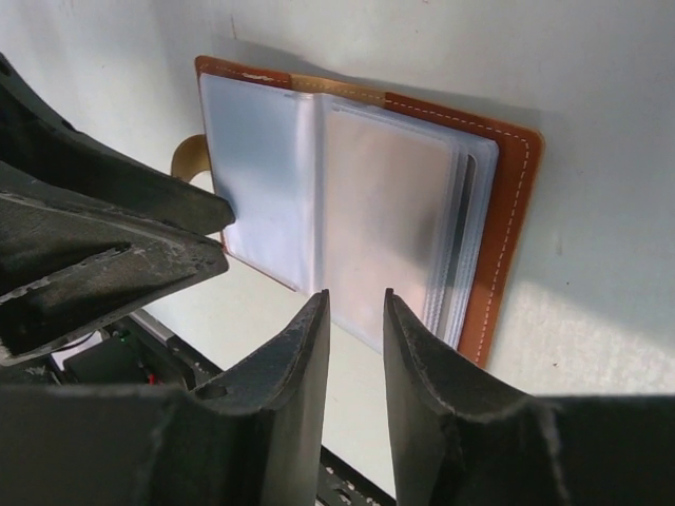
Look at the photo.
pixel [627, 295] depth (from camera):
12 centimetres
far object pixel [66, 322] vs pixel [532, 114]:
pixel [66, 322]
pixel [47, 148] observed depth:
20 centimetres
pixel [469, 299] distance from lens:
15 centimetres
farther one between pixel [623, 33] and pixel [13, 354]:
pixel [13, 354]
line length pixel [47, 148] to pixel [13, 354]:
9 centimetres
